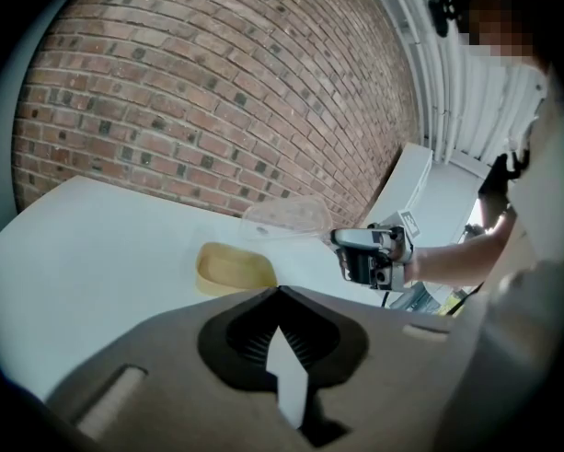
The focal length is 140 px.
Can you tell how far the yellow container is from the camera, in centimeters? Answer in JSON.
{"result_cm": 31.2}
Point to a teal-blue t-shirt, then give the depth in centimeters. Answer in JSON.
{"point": null, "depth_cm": null}
